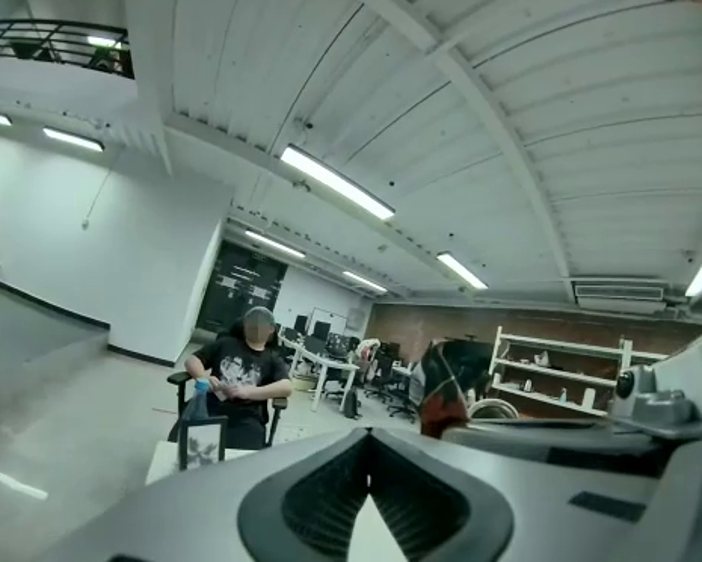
### From where the camera sits, does the point at (388, 316) lie nearer than the point at (296, 283)?
No.

### What's the distance to the point at (497, 227) from the camera position?
Approximately 245 centimetres.

### Quick check: how far is the point at (212, 399) from the point at (497, 227)?
Approximately 316 centimetres.

### Along the viewing direction, how far away is the point at (298, 111)?
Approximately 182 centimetres.

### Estimate the camera's range to the point at (257, 263).
Approximately 517 centimetres.

